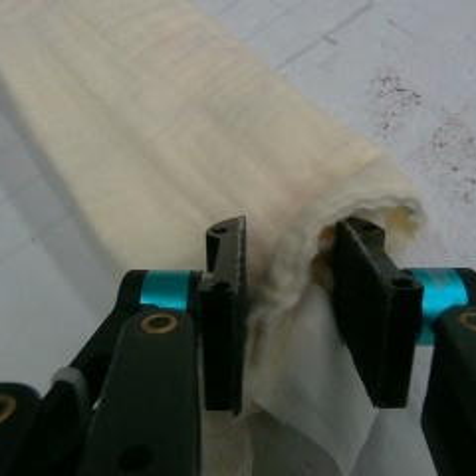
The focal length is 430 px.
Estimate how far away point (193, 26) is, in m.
0.164
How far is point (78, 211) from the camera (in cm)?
13.4
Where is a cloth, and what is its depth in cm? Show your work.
Pixel: (183, 143)
Edge pixels: (109, 256), (337, 123)
Size in the image = sqrt((337 - 109)**2 + (256 - 123)**2) = 264 px
Real size ~ 7.5 cm
Distance from the camera = focal length * real size / size in the image = 430 * 7.5 / 264 = 12.2 cm
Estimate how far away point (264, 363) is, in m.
0.091
